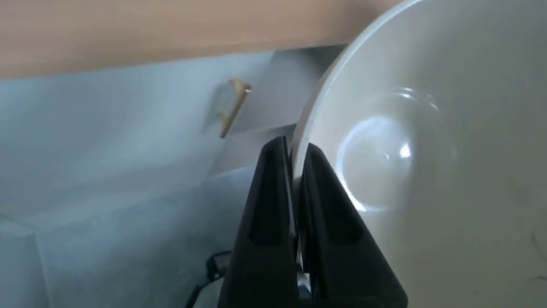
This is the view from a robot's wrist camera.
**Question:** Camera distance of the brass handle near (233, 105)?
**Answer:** Looks like 442 mm.

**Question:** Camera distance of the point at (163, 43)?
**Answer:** Looks like 270 mm.

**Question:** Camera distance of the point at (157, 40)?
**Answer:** Looks like 268 mm.

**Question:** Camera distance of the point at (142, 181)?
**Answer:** Looks like 650 mm.

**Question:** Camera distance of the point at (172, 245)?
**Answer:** Looks like 899 mm.

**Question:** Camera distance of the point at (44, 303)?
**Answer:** Looks like 735 mm.

